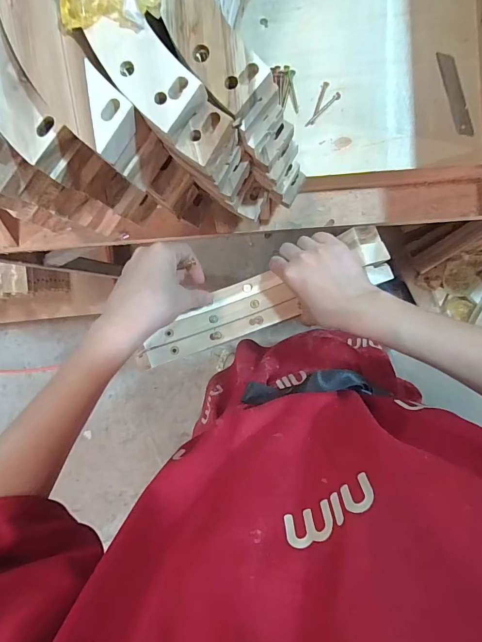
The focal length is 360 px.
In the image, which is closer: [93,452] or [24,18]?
[24,18]

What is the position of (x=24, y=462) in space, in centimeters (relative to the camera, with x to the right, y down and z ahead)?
(-16.3, 10.6, 27.2)

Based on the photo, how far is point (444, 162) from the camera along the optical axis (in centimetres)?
42.9

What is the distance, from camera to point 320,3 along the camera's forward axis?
0.44 meters

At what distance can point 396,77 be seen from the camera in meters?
0.43

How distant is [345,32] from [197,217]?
0.943 feet

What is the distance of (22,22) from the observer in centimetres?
25.7

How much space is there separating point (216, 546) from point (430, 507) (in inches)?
4.83

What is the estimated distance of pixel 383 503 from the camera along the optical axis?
0.20 metres

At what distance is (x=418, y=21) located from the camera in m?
0.43

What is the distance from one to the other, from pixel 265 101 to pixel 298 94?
0.691ft

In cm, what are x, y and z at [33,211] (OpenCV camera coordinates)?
(-24.3, -12.8, 42.4)

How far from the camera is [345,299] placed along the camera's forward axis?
333mm

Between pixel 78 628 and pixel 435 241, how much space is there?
0.84 metres

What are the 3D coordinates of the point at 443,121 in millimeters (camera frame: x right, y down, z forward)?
(237, -233, 424)

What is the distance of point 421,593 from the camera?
15.6cm

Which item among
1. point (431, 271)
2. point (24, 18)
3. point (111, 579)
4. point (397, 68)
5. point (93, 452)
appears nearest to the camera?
point (111, 579)

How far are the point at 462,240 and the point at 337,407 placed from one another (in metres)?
0.62

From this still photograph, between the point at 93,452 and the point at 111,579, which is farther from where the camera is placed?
the point at 93,452

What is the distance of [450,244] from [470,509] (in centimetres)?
71.9

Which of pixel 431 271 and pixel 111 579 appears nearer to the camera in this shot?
pixel 111 579

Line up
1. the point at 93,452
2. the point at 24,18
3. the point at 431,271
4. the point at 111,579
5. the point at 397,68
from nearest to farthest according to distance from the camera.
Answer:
the point at 111,579, the point at 24,18, the point at 397,68, the point at 431,271, the point at 93,452

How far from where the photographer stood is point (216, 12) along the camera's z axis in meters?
0.26
